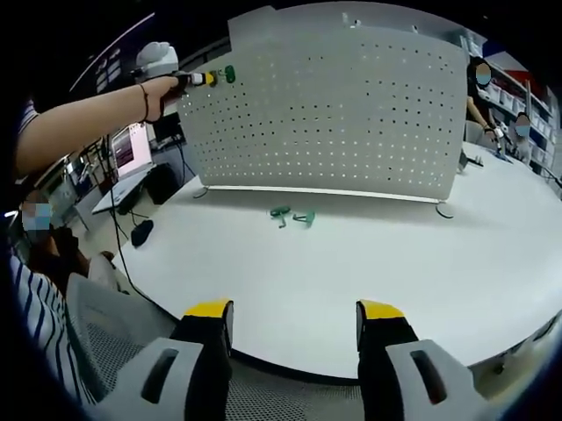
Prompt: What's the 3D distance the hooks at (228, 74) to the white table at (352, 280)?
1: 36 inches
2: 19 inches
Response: 2

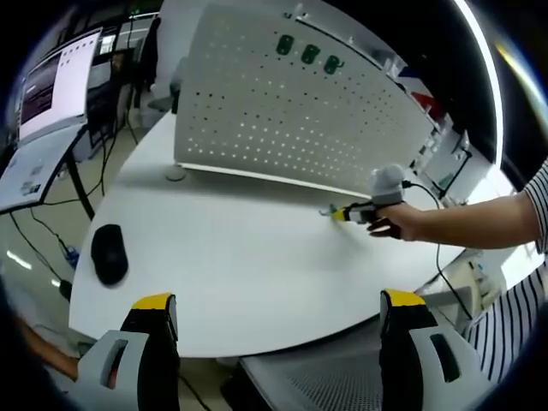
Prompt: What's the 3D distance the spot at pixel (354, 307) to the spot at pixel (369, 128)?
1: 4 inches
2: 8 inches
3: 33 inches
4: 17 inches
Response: 4

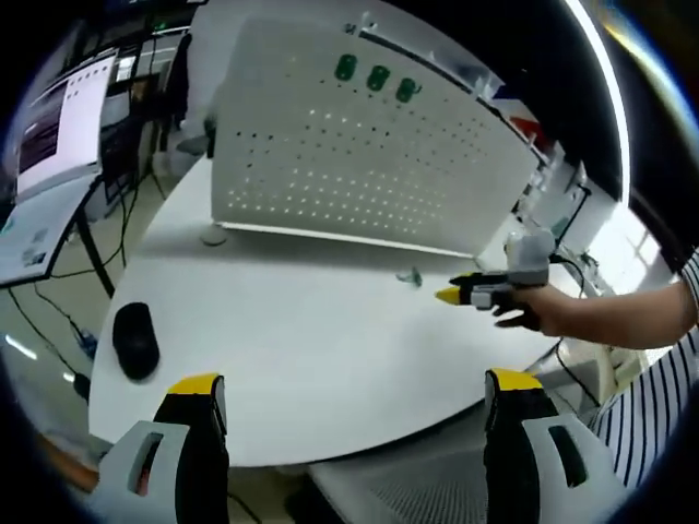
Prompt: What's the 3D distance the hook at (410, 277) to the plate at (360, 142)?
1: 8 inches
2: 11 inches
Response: 2

